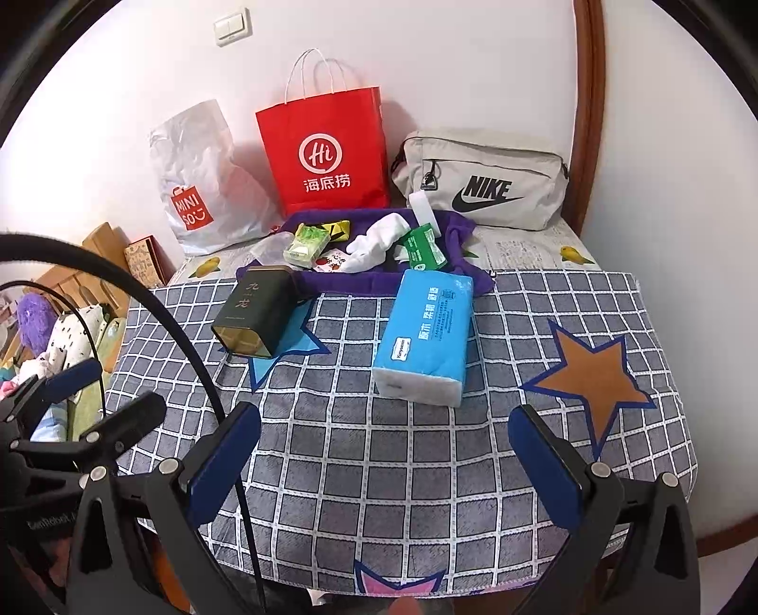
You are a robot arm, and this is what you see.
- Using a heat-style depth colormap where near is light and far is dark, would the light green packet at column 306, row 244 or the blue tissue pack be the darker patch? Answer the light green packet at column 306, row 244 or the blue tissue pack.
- the light green packet
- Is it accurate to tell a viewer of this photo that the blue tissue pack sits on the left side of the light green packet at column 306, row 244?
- no
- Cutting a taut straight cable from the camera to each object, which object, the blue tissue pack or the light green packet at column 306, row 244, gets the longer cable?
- the light green packet
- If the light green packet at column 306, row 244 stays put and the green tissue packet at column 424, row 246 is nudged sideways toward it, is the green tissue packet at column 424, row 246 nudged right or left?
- left
